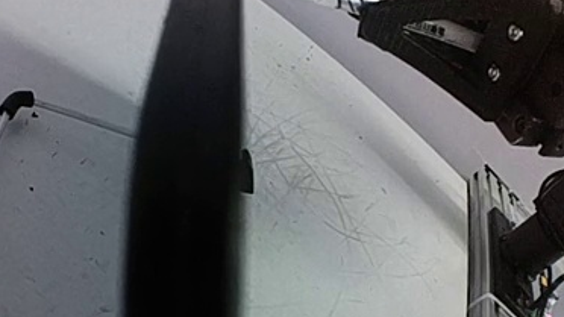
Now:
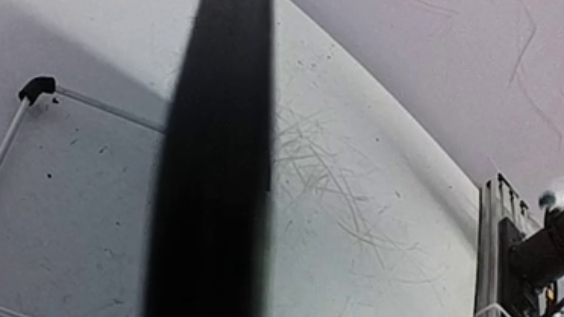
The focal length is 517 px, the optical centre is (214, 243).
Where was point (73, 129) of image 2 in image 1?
[54, 142]
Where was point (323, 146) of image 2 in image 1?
[306, 146]
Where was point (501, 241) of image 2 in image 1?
[491, 232]
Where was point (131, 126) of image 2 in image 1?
[110, 136]
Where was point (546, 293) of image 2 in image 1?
[539, 280]
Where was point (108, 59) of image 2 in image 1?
[86, 72]
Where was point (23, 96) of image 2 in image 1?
[2, 111]
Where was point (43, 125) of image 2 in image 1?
[23, 139]
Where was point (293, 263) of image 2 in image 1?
[280, 263]
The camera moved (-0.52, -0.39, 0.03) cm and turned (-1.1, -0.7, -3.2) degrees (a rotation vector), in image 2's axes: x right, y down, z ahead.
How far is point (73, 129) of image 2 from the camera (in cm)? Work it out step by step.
In image 1: (54, 142)
Lens distortion: too large to triangulate
Depth by eye ≈ 30.7 cm
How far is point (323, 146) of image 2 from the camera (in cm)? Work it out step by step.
In image 1: (306, 146)
Lens distortion: small
With the camera's turn undone = (306, 146) rotated by (1.1, 0.7, 3.2) degrees = (318, 141)
Parallax in x = 318 − 323 = -5 px, too small to triangulate
Depth by eye ≈ 46.9 cm
